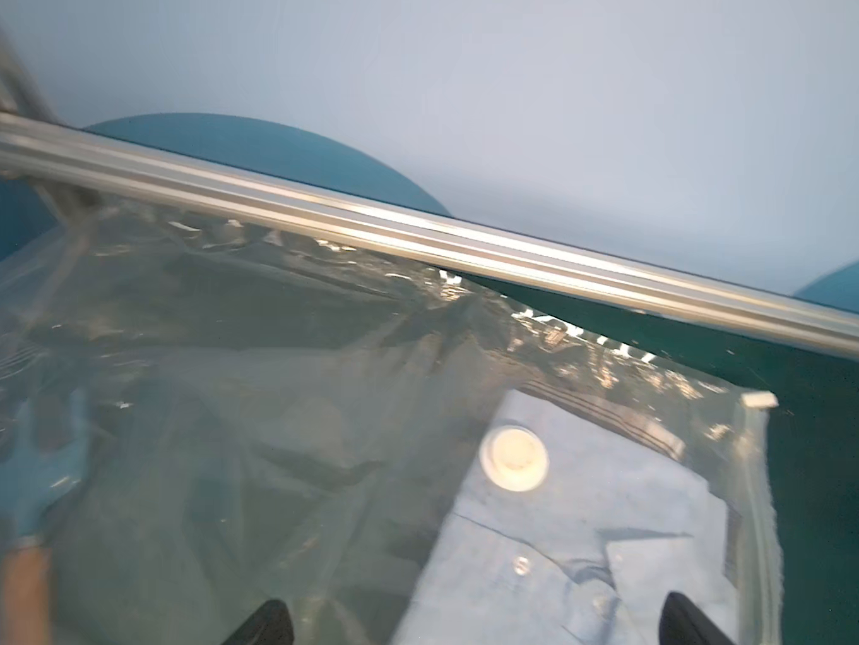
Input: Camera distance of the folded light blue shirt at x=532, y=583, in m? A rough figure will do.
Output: Roughly 0.29 meters.
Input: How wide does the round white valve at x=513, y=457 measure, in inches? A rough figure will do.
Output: It's about 2 inches across.
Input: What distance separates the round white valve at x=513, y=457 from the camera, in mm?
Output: Looks like 326 millimeters.
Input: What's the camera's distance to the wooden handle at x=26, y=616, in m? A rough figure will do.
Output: Around 0.27 meters.
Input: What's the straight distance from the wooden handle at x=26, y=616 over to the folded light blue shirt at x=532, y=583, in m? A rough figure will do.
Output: Roughly 0.32 meters.
